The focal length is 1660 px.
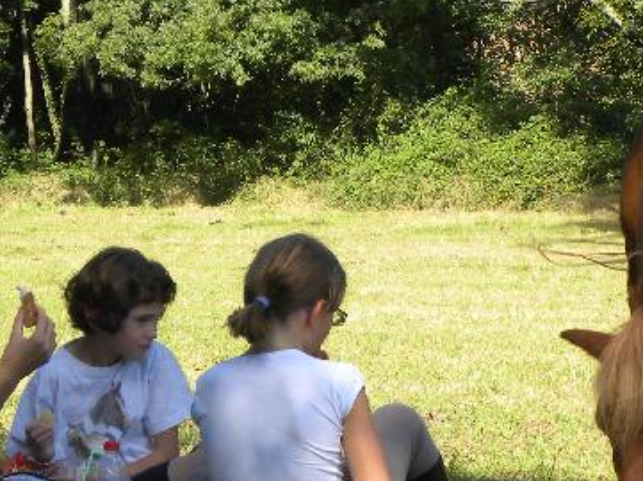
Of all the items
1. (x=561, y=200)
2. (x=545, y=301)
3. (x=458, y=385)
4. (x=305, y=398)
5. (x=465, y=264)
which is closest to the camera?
(x=305, y=398)

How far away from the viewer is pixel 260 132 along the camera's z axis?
1258 inches

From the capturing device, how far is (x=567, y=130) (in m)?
29.6

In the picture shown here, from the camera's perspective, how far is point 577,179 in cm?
2860

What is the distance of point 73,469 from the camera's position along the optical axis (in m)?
6.08

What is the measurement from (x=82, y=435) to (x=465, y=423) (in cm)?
369

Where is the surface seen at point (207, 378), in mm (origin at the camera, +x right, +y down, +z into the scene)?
(-340, 413, 5030)

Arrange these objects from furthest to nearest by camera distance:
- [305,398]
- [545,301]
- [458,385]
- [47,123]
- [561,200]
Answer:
[47,123], [561,200], [545,301], [458,385], [305,398]

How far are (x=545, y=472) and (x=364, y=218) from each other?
757 inches

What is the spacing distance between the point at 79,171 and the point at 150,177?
56.7 inches

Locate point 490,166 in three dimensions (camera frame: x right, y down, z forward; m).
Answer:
(2.97, -1.30, 28.98)

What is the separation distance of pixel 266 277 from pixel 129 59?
975 inches

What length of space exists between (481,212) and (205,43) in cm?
562

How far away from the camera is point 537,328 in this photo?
1385cm

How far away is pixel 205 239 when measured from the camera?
77.6ft

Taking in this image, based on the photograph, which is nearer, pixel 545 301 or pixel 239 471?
pixel 239 471

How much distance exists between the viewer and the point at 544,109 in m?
30.0

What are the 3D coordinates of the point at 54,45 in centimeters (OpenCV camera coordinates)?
(-485, -355, 3034)

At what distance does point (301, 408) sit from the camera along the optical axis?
4839 millimetres

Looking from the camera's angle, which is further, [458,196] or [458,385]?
[458,196]

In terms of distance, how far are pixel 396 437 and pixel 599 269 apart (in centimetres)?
1422

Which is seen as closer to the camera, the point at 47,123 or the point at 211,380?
the point at 211,380

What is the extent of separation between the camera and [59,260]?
66.7 ft
